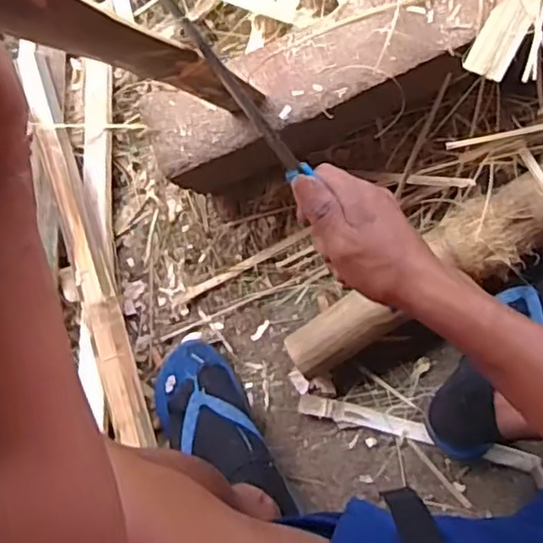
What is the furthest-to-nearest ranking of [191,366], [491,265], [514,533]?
[191,366] → [491,265] → [514,533]

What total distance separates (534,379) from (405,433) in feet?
1.30

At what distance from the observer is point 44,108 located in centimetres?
84.1

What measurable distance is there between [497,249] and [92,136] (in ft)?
1.81

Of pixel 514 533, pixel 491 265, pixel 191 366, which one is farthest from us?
pixel 191 366

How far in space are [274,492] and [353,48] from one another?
49.6 centimetres

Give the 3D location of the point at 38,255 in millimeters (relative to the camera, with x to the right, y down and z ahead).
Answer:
(-97, -8, 267)

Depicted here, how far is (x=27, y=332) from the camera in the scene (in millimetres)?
267

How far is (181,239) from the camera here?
2.724ft

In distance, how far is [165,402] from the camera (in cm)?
79.8

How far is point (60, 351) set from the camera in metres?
0.28

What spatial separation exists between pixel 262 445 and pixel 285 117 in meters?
0.38

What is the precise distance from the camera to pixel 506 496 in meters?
0.76

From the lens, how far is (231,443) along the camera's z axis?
739 mm

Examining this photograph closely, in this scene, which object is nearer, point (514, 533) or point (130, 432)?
point (514, 533)

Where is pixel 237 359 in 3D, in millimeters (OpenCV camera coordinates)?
(-41, 107, 816)

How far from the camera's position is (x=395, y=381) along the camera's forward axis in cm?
78.8

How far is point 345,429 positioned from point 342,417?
0.050 ft

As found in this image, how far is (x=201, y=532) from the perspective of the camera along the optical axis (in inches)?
15.55

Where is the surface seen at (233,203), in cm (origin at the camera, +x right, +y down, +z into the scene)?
(-4.7, -9.2, 80.7)

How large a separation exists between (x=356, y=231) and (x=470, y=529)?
0.28m

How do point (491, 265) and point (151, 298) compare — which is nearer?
point (491, 265)
